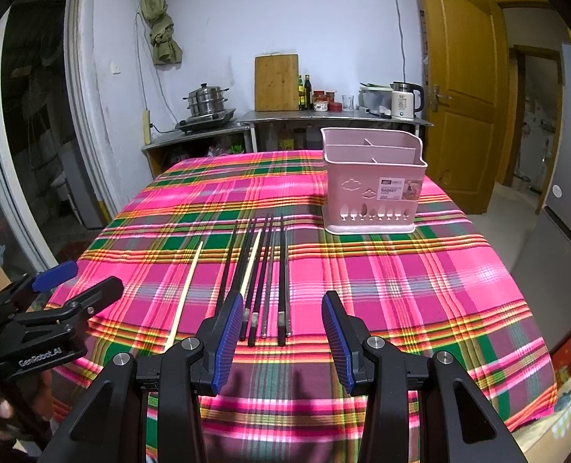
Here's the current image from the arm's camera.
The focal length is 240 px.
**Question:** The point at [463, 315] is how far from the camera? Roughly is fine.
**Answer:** 8 inches

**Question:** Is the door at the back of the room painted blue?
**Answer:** No, the door is a yellowish-brown colour.

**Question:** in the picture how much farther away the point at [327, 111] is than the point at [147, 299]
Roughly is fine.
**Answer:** 46 inches

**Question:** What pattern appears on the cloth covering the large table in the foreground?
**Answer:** A multicoloured plaid pattern

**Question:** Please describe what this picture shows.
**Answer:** The picture shows black and blue gripper jaws in front of a cloth-covered table holding dark and pale sticks resembling chopsticks and a pink plastic holder, with kitchen items on a counter along the back wall.

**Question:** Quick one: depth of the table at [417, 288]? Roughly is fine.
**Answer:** 10 inches

